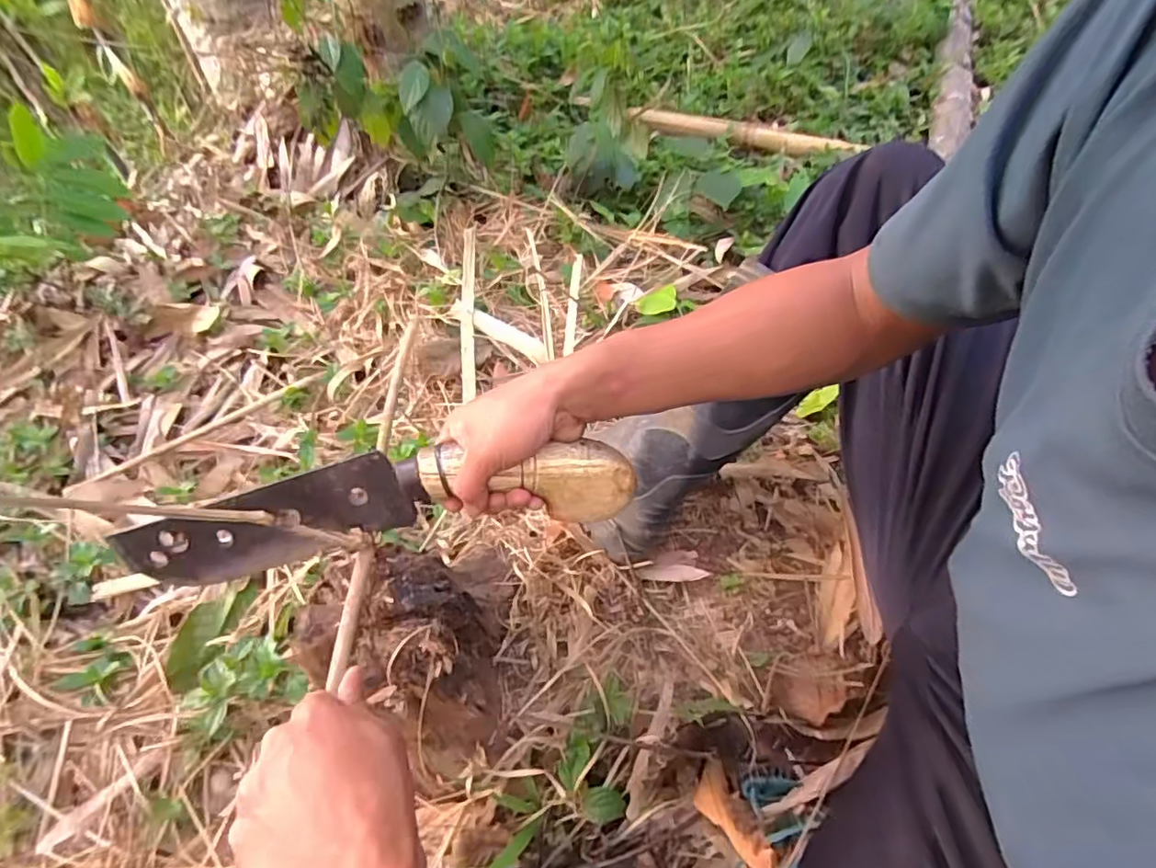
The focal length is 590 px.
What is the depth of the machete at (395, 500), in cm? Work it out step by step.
Edge pixels: (113, 546), (630, 463)
True span ≈ 38.8 cm
Span in pixels = sqrt((630 - 113)^2 + (546 - 463)^2) = 524 px
Distance = focal length * true span / span in pixels = 590 * 38.8 / 524 = 43.7 cm
